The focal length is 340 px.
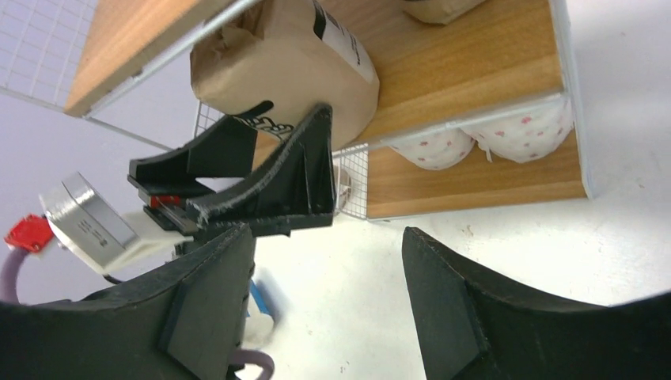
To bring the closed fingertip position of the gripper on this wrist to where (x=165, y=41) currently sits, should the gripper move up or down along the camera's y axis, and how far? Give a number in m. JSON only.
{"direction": "up", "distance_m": 0.091}

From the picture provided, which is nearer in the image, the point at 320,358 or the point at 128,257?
the point at 128,257

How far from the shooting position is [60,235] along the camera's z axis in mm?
174

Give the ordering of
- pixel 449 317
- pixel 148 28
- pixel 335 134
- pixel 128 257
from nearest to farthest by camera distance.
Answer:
pixel 449 317 → pixel 148 28 → pixel 128 257 → pixel 335 134

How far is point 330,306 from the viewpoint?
0.568 m

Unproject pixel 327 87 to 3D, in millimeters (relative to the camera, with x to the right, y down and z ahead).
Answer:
(-4, -70, 238)

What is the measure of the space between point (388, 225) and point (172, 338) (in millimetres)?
478

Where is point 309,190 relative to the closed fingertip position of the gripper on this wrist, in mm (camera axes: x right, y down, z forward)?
(-13, -18, 94)

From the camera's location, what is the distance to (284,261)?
658 mm

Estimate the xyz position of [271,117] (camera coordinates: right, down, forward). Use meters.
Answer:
(-0.043, -0.050, 0.241)

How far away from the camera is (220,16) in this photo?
0.151m

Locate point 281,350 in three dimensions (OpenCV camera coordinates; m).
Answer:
(-0.092, 0.287, 0.611)

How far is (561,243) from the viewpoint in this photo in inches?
15.31

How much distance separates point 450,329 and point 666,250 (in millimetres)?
387

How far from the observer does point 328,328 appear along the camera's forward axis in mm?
559

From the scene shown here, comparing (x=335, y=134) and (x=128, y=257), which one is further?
(x=335, y=134)

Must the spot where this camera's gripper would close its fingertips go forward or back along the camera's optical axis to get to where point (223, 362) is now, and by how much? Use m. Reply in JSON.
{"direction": "back", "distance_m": 0.040}

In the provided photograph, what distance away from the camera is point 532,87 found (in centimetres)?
20.7

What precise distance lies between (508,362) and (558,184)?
0.405m

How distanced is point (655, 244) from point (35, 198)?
831mm

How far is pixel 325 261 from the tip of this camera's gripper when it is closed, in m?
0.461

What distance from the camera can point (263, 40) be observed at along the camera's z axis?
19.9 centimetres

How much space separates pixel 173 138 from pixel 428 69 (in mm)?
608

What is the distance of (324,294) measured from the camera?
1.908ft

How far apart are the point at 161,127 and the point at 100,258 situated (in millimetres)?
577

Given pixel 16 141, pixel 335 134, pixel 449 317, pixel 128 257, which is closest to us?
pixel 449 317

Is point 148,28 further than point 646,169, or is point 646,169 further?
point 646,169
